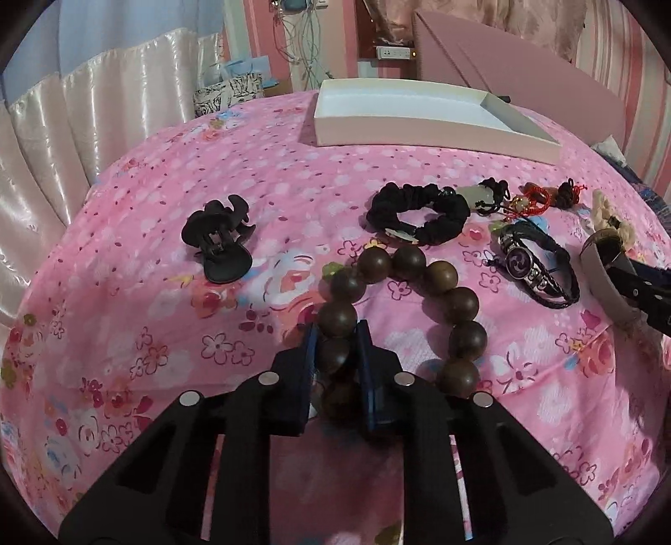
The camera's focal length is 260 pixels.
the spot at (190, 76) range from camera	417 mm
point-to-point distance the spot at (190, 76)–the spot at (517, 185)	677 mm
range the spot at (315, 311) to the spot at (174, 348)	83 mm
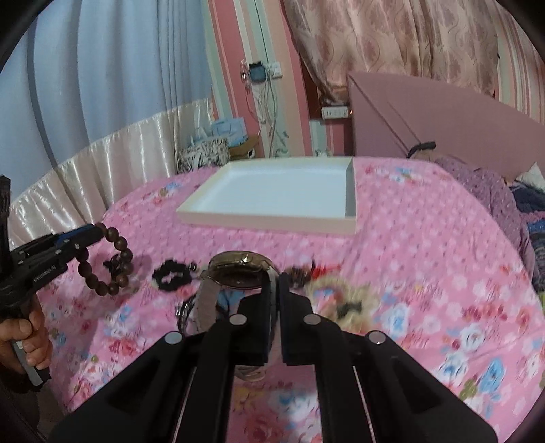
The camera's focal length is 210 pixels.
the spot at (235, 167) range from camera	527 mm
point-to-point distance the spot at (308, 362)–the spot at (259, 146)	1215 mm
range the spot at (138, 320) to the spot at (235, 167)	423 mm
